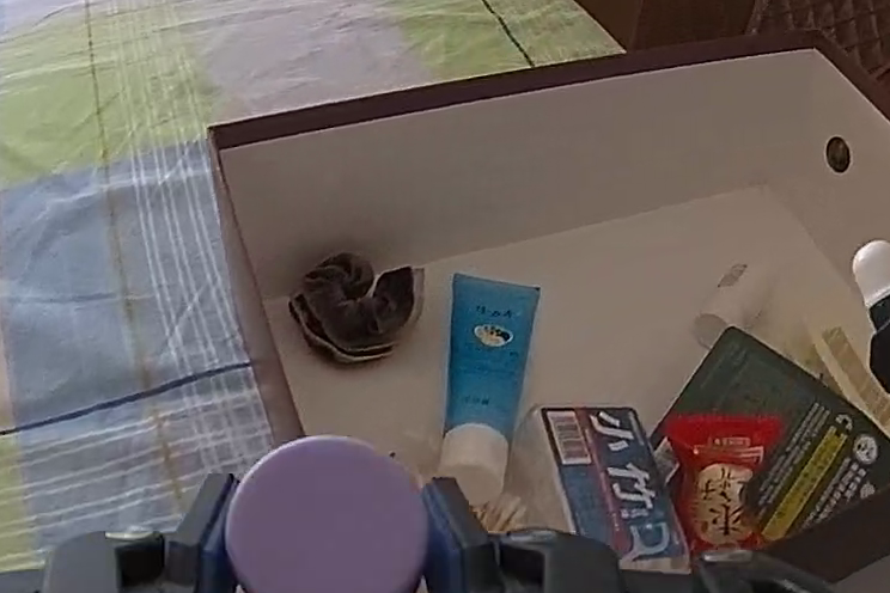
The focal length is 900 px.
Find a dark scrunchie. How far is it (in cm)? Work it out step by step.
Location: (359, 303)
Edges: (339, 364), (364, 258)
Size in the image = √((364 − 339)² + (364 − 258)²) = 109 px
Physical size ≈ 5.4 cm
Distance from the camera = focal length × physical size ÷ size in the image = 900 × 5.4 ÷ 109 = 44.6 cm
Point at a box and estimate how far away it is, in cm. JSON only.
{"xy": [522, 116], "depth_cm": 41.8}
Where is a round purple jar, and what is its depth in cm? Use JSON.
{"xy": [328, 533], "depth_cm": 11.7}
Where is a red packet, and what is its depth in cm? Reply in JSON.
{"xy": [721, 496], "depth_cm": 33.9}
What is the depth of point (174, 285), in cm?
47.4
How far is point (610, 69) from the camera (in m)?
0.415
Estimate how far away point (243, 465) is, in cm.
40.0
